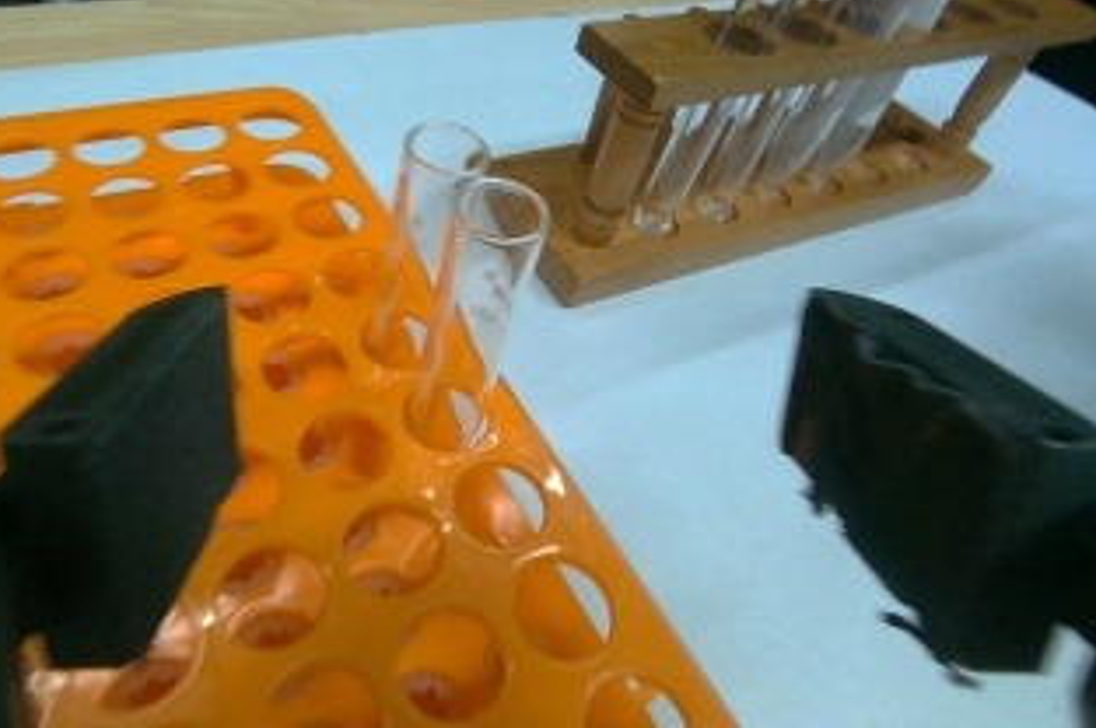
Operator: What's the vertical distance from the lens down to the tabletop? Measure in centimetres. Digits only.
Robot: 17.6
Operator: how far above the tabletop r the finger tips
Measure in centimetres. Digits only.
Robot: 9.2
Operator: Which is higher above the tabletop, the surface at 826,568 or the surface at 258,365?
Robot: surface at 258,365
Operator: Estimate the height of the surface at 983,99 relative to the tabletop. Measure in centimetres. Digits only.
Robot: 4.3
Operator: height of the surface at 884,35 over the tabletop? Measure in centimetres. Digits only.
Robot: 8.5
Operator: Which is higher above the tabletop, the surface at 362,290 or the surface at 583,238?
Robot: surface at 362,290
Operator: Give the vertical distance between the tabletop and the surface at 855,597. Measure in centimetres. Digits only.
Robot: 0.0
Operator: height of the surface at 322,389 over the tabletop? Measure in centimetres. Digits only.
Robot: 4.6
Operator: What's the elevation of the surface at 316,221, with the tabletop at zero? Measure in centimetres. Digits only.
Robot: 4.6
